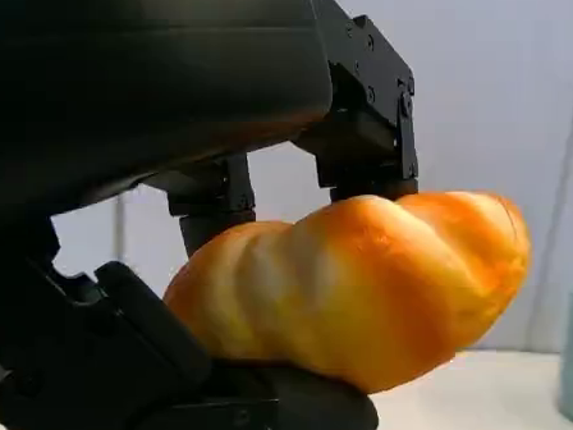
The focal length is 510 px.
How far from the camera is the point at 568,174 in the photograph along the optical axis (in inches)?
16.24

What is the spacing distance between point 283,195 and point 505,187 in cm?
19.3

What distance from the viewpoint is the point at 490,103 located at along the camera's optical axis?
0.407m

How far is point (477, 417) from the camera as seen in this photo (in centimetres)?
34.2

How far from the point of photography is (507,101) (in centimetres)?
40.5

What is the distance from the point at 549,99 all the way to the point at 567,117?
0.022 metres

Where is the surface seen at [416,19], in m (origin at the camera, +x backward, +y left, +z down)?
(-0.400, -0.103, -0.155)

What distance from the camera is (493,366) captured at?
1.385 ft

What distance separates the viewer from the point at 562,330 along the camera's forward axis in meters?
0.444

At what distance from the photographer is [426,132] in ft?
1.370

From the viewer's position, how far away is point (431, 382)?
15.51 inches

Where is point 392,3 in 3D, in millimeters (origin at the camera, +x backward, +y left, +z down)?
(-400, -84, -167)

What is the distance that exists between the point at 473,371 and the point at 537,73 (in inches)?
10.08

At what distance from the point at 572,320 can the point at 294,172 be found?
246mm

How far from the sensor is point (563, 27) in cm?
38.7

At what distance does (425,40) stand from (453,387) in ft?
0.919

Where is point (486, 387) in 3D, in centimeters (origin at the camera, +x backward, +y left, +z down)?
(-38.5, -16.2, 14.0)

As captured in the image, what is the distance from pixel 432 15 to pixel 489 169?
13.4cm
